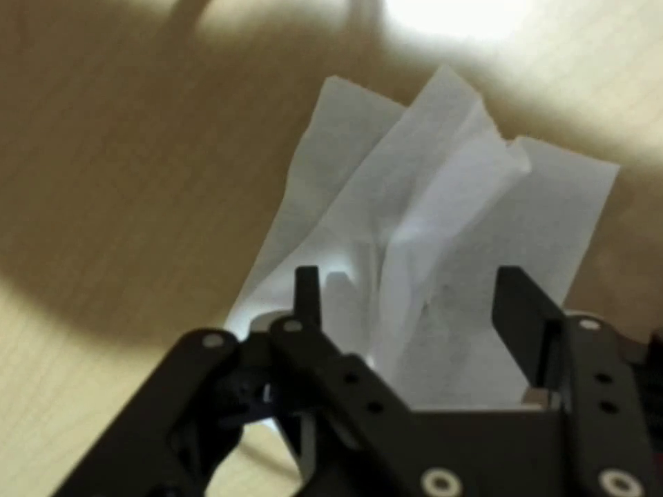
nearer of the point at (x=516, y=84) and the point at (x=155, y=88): The point at (x=516, y=84).
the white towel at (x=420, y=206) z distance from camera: 8 inches.
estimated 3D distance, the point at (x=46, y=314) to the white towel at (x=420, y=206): 8 inches.
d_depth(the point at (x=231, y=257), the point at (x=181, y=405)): 5 inches.
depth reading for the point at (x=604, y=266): 8 inches.
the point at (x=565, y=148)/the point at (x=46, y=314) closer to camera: The point at (x=565, y=148).
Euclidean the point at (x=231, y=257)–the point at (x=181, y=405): 5 inches.
